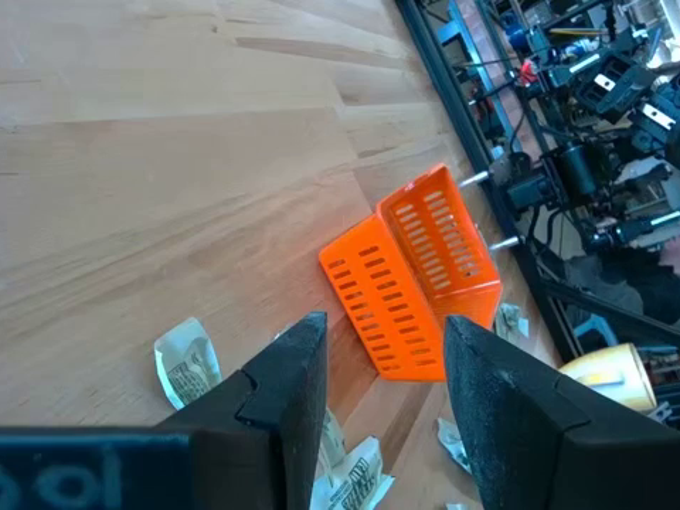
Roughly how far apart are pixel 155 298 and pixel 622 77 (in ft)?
1.804

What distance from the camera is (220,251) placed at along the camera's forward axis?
0.718ft

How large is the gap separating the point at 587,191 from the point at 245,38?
50.3cm

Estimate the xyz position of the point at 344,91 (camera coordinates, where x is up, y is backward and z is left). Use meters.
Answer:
(0.143, -0.403, -0.005)

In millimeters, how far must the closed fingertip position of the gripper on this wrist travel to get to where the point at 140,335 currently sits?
108

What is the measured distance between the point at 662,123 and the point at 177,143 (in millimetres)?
506

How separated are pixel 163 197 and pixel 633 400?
23.52 inches

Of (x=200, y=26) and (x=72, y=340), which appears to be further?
(x=200, y=26)

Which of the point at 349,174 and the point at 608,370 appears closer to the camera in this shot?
the point at 349,174

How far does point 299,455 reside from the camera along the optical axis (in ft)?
0.243

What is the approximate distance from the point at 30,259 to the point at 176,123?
0.102 m

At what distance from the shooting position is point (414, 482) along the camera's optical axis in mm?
276

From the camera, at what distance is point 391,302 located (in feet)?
0.826

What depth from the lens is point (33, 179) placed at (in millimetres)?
160

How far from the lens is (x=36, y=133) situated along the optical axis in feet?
0.548

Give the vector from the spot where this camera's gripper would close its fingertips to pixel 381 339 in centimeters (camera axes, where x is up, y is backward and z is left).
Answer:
(-2.9, -16.1, -1.2)

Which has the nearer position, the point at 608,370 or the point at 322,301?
the point at 322,301

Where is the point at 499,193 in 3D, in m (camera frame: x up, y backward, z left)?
(0.091, -0.674, -0.236)

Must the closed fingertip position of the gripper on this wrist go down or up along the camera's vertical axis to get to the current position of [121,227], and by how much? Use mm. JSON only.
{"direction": "up", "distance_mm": 31}

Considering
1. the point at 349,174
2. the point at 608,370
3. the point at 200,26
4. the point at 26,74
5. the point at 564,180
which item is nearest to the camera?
the point at 26,74

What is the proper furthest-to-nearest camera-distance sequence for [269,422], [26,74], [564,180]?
[564,180] → [26,74] → [269,422]

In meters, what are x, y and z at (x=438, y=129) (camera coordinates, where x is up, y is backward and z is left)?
(0.167, -0.610, -0.132)

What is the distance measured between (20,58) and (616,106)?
0.541 meters

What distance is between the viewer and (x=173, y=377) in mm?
170

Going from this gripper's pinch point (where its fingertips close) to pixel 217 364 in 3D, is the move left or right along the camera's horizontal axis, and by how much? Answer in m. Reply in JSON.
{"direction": "left", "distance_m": 0.063}

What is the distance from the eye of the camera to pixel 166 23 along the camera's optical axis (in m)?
0.246

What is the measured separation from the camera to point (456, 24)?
1.601 m
